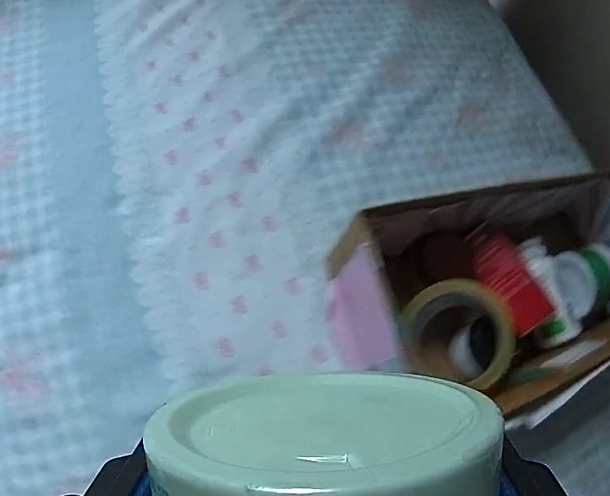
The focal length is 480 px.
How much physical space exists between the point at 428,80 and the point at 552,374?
40.4 cm

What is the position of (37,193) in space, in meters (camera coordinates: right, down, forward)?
(-0.251, -0.057, 0.399)

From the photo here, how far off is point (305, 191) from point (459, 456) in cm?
40.9

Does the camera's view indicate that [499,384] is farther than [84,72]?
No

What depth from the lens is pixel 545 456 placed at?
40.6cm

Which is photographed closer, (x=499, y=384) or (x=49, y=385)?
(x=49, y=385)

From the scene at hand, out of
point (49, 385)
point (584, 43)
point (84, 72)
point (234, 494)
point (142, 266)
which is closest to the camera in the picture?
point (234, 494)

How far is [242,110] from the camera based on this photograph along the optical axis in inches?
19.48

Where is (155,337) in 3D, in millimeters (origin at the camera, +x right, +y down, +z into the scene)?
(-123, 71, 373)

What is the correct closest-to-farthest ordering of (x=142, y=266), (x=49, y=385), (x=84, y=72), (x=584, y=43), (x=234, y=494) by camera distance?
(x=234, y=494) → (x=49, y=385) → (x=142, y=266) → (x=84, y=72) → (x=584, y=43)

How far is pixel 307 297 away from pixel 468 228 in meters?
0.173

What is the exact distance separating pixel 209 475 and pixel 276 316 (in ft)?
1.112

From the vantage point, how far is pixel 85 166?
42.3 centimetres

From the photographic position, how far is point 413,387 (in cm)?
10.9

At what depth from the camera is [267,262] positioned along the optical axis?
427mm

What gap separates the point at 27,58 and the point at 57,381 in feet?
1.235

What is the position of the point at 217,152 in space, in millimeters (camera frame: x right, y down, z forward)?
(-86, -96, 465)

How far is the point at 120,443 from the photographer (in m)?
0.329

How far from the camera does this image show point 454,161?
0.542m

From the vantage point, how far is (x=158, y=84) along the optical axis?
48.6cm

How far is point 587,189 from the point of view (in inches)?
18.91

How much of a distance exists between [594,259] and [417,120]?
26.2 centimetres
